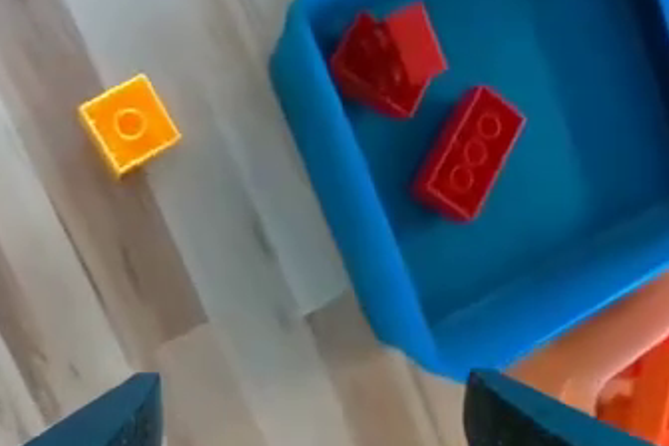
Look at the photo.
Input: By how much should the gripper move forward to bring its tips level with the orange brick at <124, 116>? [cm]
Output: 19.5 cm.
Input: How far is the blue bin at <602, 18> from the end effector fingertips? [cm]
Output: 39.1 cm.
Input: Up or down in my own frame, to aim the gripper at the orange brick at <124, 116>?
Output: Up.
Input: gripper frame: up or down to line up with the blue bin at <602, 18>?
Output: Up.
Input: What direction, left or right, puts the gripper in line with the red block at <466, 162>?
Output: Right.
